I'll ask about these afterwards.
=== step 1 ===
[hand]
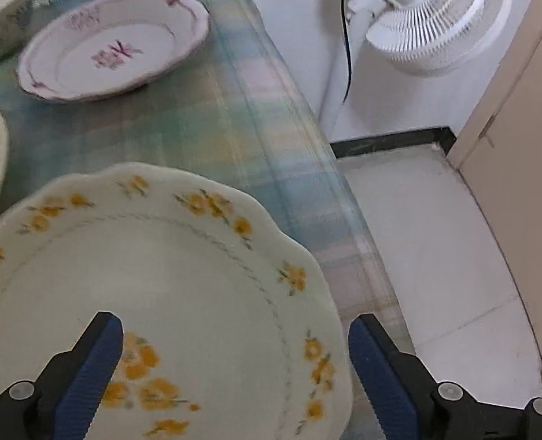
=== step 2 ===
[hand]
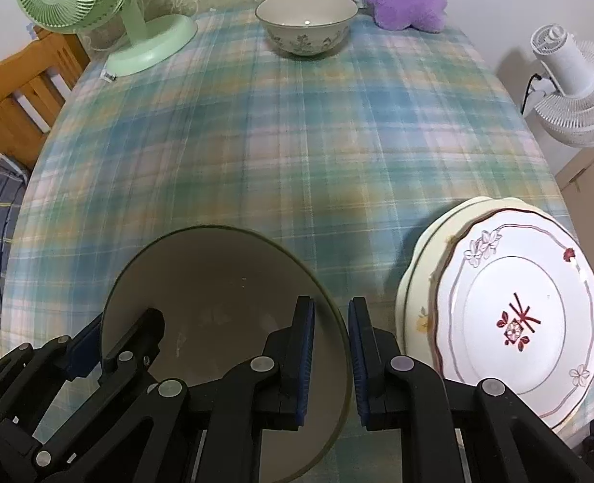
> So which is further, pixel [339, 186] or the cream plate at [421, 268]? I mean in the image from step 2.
pixel [339, 186]
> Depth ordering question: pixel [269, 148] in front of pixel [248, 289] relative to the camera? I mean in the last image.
No
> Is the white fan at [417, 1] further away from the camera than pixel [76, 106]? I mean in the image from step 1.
Yes
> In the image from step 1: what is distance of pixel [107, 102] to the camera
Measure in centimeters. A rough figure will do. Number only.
25
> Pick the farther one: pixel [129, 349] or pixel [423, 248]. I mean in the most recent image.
pixel [423, 248]
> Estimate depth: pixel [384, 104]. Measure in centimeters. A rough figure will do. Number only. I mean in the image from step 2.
30
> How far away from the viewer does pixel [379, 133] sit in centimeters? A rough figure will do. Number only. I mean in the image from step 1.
110
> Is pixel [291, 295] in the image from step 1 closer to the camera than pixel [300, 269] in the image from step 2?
No
